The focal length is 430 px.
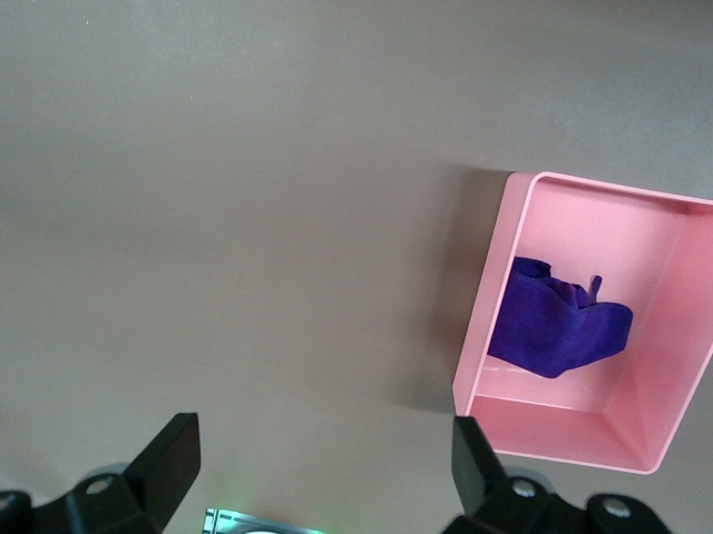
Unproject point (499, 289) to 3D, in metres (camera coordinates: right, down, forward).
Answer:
(0.145, 0.022, 0.446)

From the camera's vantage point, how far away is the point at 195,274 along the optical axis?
0.547 m

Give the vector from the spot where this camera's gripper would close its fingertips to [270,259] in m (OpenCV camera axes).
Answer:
(-0.100, -0.071, 0.374)

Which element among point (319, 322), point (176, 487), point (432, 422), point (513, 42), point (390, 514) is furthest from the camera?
point (390, 514)

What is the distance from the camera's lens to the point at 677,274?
514 mm

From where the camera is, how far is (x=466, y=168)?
1.637ft

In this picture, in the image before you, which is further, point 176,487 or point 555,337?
point 555,337

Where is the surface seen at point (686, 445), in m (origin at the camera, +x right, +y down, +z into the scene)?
(0.467, 0.253, 0.610)

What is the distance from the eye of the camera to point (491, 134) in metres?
0.487

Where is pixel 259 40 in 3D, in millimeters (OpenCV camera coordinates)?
(-108, -247, 462)

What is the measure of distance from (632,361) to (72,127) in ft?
2.476

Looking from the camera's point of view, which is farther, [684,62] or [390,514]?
[390,514]

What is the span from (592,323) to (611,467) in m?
0.170

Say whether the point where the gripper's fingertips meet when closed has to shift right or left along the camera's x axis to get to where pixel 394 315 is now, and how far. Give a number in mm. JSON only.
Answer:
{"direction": "right", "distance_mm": 57}

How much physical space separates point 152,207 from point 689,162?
2.077 feet

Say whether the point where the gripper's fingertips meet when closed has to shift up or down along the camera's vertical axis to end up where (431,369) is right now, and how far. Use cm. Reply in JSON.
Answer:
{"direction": "down", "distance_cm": 7.7}

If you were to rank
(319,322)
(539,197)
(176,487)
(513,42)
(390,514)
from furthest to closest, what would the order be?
1. (390,514)
2. (319,322)
3. (539,197)
4. (513,42)
5. (176,487)

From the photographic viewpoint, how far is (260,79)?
1.555 ft

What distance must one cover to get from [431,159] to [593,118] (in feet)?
0.604

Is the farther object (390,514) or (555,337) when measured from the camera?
(390,514)

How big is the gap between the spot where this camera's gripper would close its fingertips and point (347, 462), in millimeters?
522

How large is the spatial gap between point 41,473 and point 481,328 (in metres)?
0.692

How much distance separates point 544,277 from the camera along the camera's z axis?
0.524 meters

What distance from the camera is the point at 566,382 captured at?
0.582m

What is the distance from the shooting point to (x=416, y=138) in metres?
0.490

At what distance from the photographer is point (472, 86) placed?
47.1 cm

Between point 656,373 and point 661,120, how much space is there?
0.299 meters
